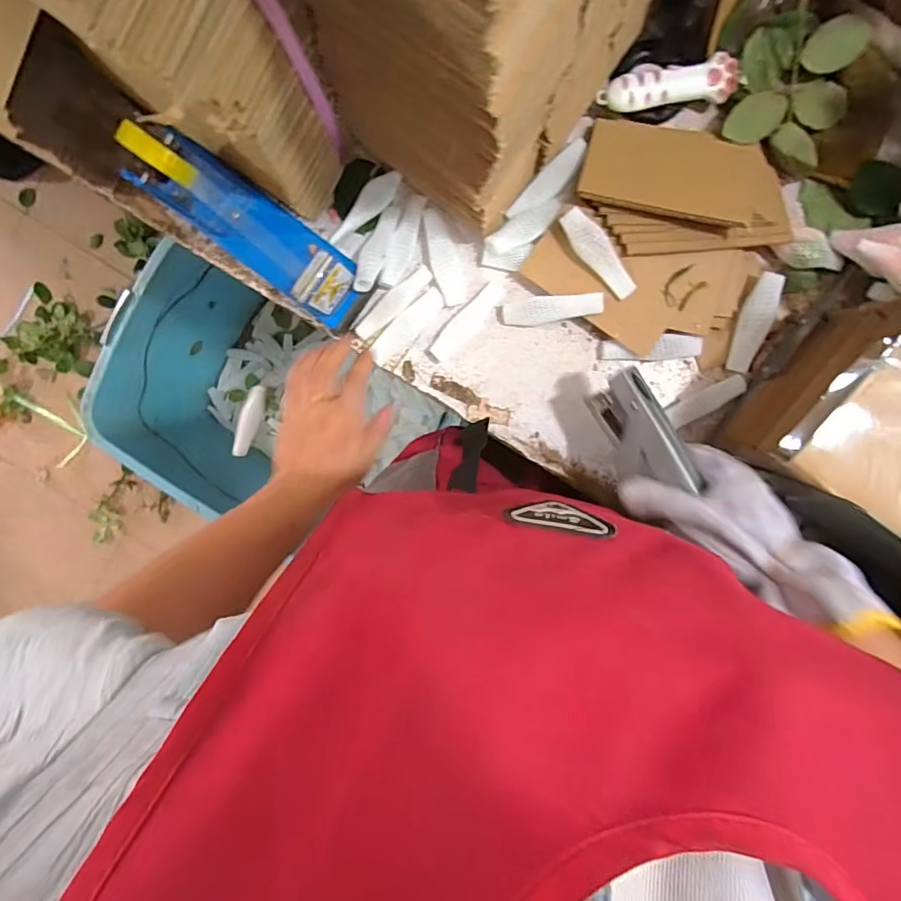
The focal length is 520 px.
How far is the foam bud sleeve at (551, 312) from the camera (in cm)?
46.5
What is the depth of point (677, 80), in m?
0.421
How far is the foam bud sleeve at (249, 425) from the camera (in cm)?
58.9
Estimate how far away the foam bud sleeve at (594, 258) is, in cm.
44.5
